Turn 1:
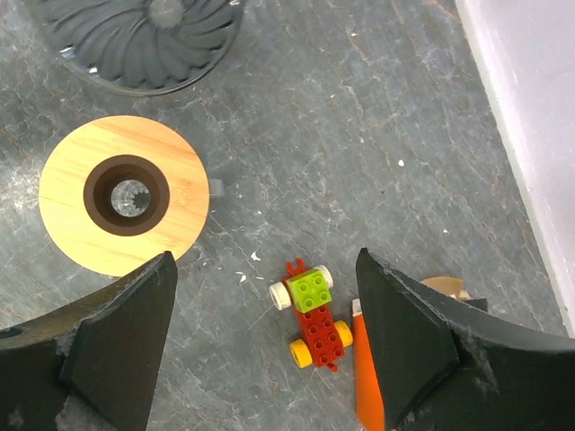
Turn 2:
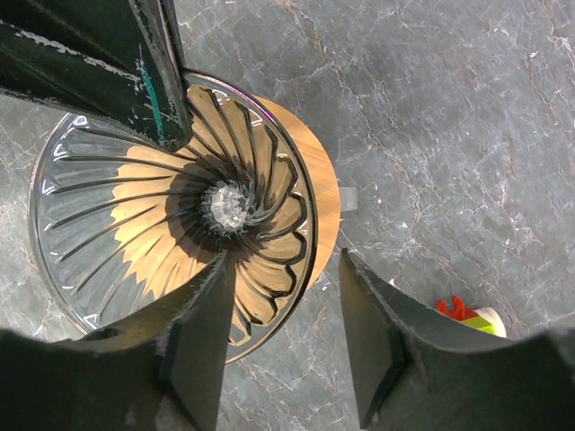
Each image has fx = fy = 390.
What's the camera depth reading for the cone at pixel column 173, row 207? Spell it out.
nineteen centimetres
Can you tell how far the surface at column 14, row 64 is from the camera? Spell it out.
eleven centimetres
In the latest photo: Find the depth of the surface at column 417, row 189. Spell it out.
twenty-nine centimetres
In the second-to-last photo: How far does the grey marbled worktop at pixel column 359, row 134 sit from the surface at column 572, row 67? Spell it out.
twenty-four centimetres
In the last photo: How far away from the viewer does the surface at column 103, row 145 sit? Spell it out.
sixteen centimetres
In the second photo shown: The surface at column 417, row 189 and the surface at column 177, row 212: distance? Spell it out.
eighteen centimetres
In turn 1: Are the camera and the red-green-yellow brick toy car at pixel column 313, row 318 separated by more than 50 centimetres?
no
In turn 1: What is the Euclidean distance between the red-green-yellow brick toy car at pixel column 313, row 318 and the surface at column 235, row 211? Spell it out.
thirteen centimetres
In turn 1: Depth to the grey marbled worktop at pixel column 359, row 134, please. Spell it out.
forty-four centimetres
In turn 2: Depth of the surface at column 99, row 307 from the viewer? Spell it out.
seventeen centimetres
